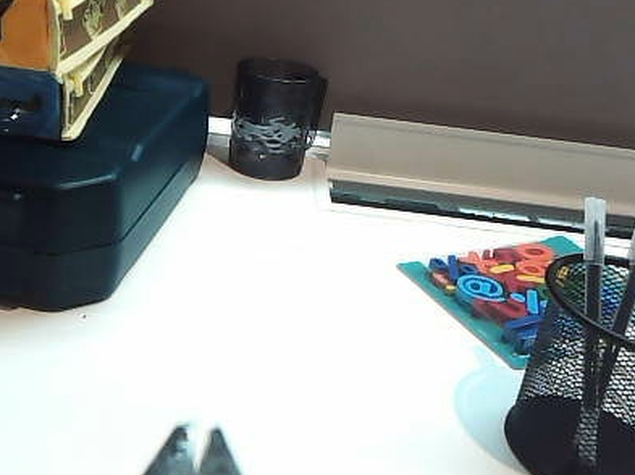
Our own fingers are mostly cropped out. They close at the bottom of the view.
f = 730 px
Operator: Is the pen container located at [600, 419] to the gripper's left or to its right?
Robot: right
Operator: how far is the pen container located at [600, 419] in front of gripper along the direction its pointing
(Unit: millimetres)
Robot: 185mm
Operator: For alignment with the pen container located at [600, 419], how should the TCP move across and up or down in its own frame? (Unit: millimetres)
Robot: right by 166mm and down by 197mm
